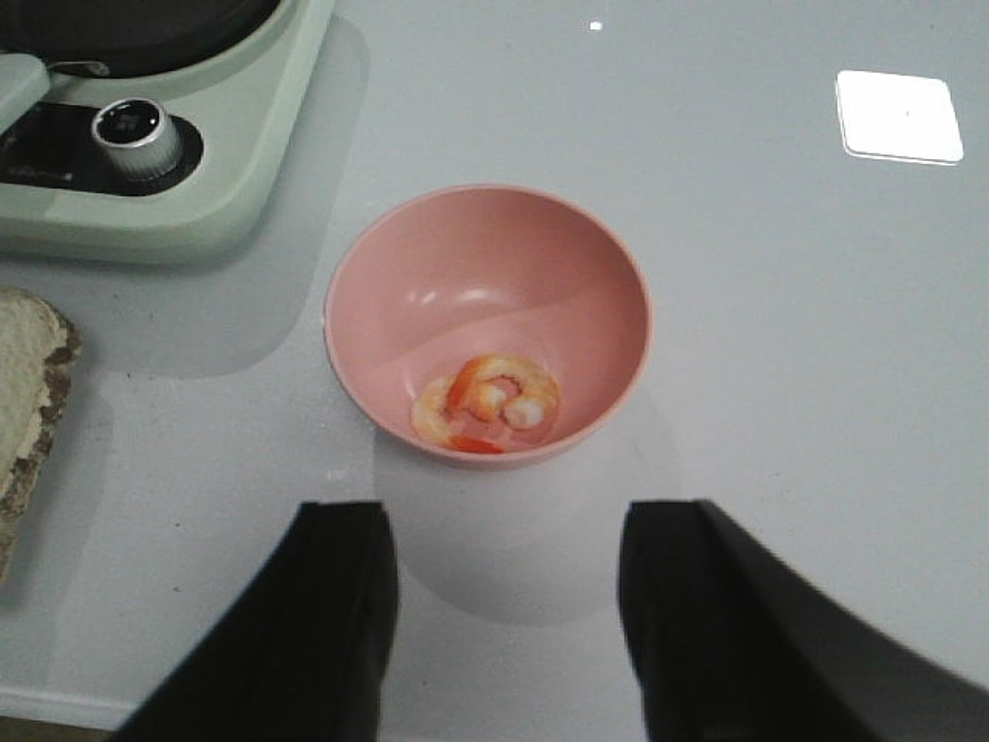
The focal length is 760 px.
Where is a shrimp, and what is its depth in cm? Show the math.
Location: (536, 398)
Edges: (455, 374), (556, 405)
Size in the image = sqrt((556 - 455)**2 + (405 - 374)**2) = 106 px
Physical size ~ 4.7 cm
Distance = focal length * physical size / size in the image = 760 * 4.7 / 106 = 33.7 cm
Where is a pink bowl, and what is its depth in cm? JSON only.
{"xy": [469, 271], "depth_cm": 36.0}
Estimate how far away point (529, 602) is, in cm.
31.0
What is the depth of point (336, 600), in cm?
8.4
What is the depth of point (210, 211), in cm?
33.4
